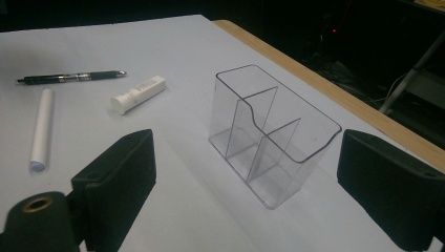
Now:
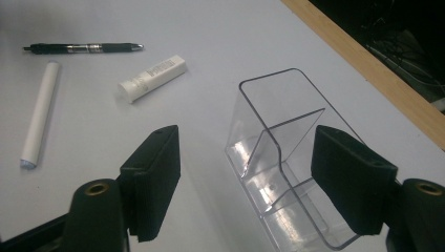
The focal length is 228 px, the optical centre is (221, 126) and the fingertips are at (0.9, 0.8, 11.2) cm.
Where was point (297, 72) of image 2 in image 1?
[255, 67]
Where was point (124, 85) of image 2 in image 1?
[117, 98]
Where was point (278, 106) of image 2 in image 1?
[246, 86]
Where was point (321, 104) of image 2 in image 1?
[275, 84]
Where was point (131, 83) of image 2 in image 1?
[123, 96]
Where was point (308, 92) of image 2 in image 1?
[265, 78]
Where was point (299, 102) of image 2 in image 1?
[260, 86]
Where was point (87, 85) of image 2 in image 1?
[81, 104]
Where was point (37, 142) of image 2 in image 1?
[43, 148]
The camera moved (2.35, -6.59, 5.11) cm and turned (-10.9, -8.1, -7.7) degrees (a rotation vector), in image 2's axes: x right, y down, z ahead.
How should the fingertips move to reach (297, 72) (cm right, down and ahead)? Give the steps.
Same point in image 1: (255, 67)
Lens distortion: small
Without the rotation = (255, 67) rotated by (10.9, 8.1, 7.7) degrees = (304, 23)
Shift in y = 23 - 72 = -49 px
Pixels from centre = 23 - 126 = -103 px
Depth = (focal length * move down - pixels from centre * move ahead) / shift = (228 * (-6.59) - (-103) * 5.11) / (-49) = (-1502.52 - (-526.33)) / (-49) = -976.19 / (-49) = 19.9 cm
Right of the camera = (x - centre x) * depth / focal length = (297 - 221) * 19.9 / 228 = 6.6 cm
Down from the camera = (y - centre y) * depth / focal length = (72 - 126) * 19.9 / 228 = -4.7 cm
From the fingertips = (right, down, depth) - fingertips = (6.6, -4.7, 19.9) - (0.9, 0.8, 11.2) = (5.7, -5.5, 8.7) cm
Between the fingers? no
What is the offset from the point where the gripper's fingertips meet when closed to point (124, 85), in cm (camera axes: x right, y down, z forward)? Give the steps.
Same point in image 1: (117, 98)
Lens distortion: small
Without the rotation = (117, 98) rotated by (10.9, 8.1, 7.7) degrees = (157, 43)
Shift in y = 43 - 85 = -42 px
Pixels from centre = 43 - 126 = -83 px
Depth = (focal length * move down - pixels from centre * move ahead) / shift = (228 * (-6.59) - (-83) * 5.11) / (-42) = (-1502.52 - (-424.13)) / (-42) = -1078.39 / (-42) = 25.7 cm
Right of the camera = (x - centre x) * depth / focal length = (124 - 221) * 25.7 / 228 = -10.9 cm
Down from the camera = (y - centre y) * depth / focal length = (85 - 126) * 25.7 / 228 = -4.6 cm
From the fingertips = (right, down, depth) - fingertips = (-10.9, -4.6, 25.7) - (0.9, 0.8, 11.2) = (-11.8, -5.4, 14.5) cm
Between the fingers? no
